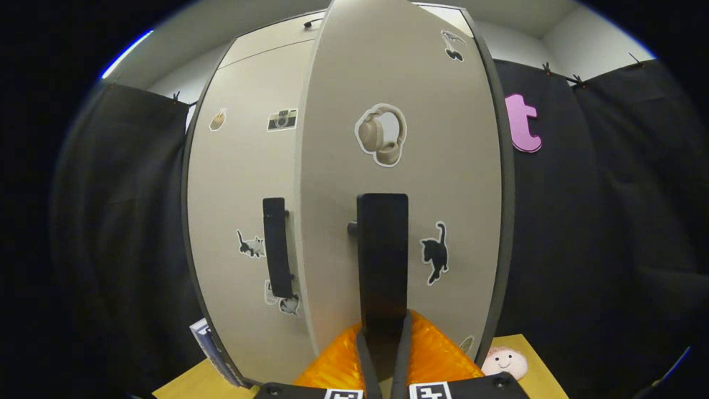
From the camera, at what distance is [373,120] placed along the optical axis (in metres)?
0.16

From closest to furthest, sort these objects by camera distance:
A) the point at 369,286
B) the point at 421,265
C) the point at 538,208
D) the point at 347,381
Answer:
the point at 347,381, the point at 369,286, the point at 421,265, the point at 538,208

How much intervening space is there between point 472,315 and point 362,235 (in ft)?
0.47

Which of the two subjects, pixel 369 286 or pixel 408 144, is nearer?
pixel 369 286

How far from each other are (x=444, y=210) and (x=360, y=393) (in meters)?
0.15

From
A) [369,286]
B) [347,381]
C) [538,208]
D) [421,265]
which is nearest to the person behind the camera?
[347,381]

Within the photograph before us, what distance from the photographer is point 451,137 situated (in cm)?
17.6

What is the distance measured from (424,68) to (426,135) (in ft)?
0.27

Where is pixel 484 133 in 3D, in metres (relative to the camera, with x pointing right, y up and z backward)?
(0.118, 0.075, -0.182)

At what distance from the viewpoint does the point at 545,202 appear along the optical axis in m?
0.47

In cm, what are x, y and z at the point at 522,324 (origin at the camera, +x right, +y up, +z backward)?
(49.1, -40.7, -44.1)

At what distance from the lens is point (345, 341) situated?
107mm

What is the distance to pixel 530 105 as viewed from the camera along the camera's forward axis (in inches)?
19.17

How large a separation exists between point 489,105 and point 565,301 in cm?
76.7

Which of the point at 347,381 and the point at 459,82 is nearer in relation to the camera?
the point at 347,381

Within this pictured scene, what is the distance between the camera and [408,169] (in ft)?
0.54

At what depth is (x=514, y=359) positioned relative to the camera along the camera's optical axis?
0.23 meters

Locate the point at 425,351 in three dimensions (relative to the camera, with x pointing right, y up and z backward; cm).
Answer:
(3.3, -8.4, -8.4)

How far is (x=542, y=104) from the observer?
0.48 m

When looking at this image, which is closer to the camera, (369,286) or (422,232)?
(369,286)

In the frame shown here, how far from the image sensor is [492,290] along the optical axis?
17.0 cm

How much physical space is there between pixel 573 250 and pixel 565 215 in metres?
0.14

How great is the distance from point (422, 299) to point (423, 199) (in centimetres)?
8.9
